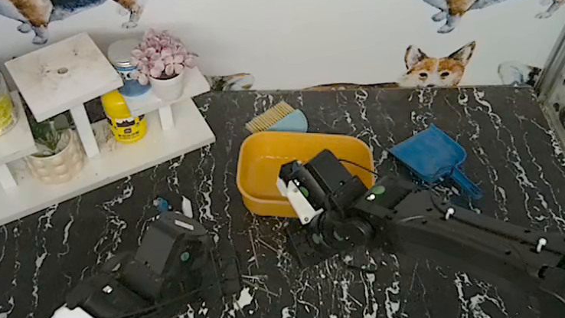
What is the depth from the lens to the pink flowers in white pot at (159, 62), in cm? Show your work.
Actual size: about 9.5 cm
Edges: (135, 47), (183, 77)
Apparent size = sqrt((183 - 135)^2 + (77 - 47)^2) = 57 px
Focal length: about 570 px
Depth = focal length * actual size / apparent size = 570 * 9.5 / 57 = 95.0 cm
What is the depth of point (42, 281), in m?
0.963
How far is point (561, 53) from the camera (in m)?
1.185
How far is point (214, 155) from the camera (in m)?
1.138
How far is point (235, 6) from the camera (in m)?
1.120
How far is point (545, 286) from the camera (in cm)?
48.3
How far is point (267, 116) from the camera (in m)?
1.189
